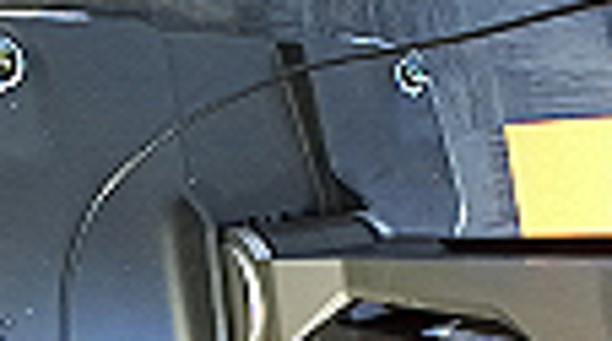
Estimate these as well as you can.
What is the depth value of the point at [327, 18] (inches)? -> The camera is 41.2 inches from the point at [327, 18].
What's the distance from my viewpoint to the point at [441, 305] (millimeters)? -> The point at [441, 305] sits about 292 millimeters away.
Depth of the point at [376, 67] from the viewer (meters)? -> 0.713 meters or so.
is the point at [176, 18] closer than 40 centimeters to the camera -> no
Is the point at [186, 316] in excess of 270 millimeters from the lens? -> yes
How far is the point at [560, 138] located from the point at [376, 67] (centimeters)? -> My estimate is 99.2 centimeters.
